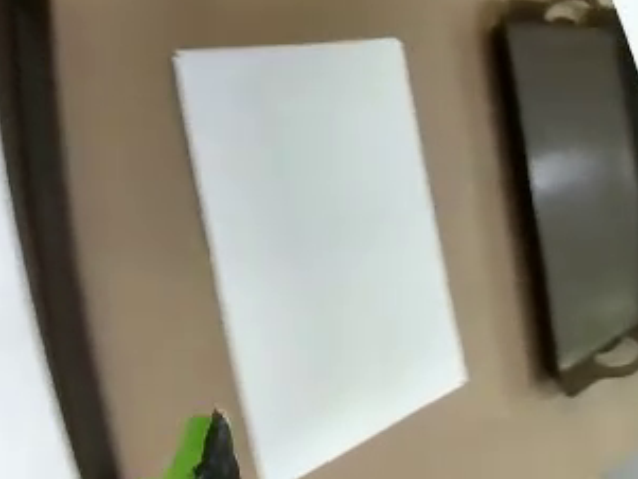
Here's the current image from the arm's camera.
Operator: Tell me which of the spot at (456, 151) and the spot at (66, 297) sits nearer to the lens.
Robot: the spot at (66, 297)
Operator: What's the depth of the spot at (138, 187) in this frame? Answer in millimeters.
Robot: approximately 458 mm
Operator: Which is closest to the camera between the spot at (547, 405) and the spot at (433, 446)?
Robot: the spot at (433, 446)
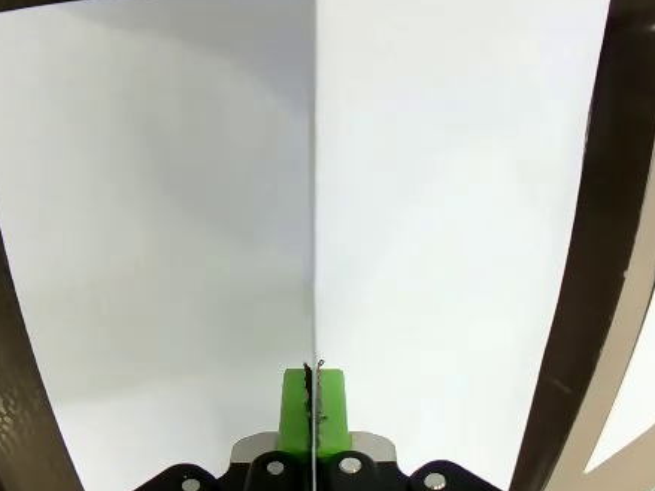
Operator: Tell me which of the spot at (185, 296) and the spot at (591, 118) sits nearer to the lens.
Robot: the spot at (185, 296)
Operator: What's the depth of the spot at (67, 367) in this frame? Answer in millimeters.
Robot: approximately 151 mm
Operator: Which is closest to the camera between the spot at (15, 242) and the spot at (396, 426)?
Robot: the spot at (15, 242)
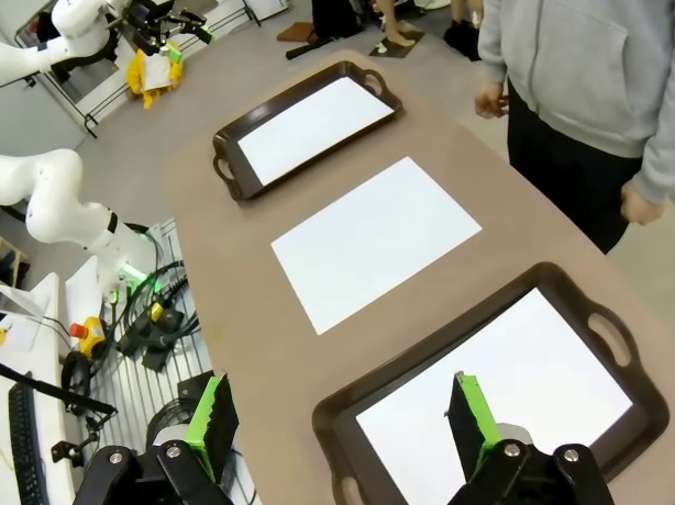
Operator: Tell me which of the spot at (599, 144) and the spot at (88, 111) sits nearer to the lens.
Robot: the spot at (599, 144)
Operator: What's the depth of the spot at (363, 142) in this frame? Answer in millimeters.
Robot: approximately 767 mm
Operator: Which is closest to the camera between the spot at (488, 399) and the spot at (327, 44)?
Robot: the spot at (488, 399)
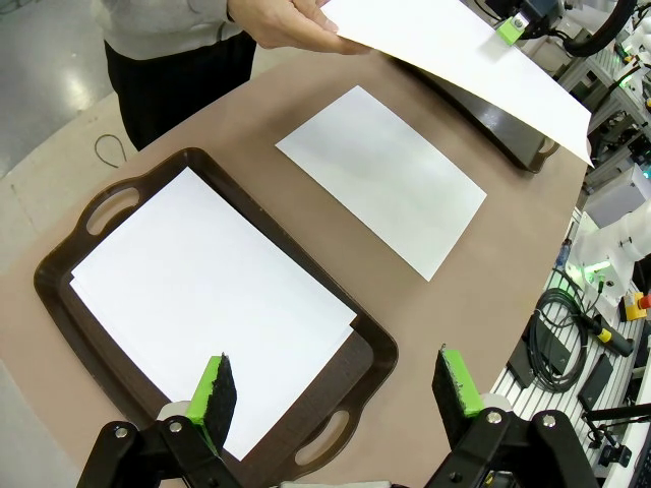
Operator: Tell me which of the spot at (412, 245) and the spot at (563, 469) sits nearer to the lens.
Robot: the spot at (563, 469)
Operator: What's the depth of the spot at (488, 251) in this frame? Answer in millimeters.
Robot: approximately 547 mm
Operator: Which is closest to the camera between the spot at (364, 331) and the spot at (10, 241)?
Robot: the spot at (364, 331)
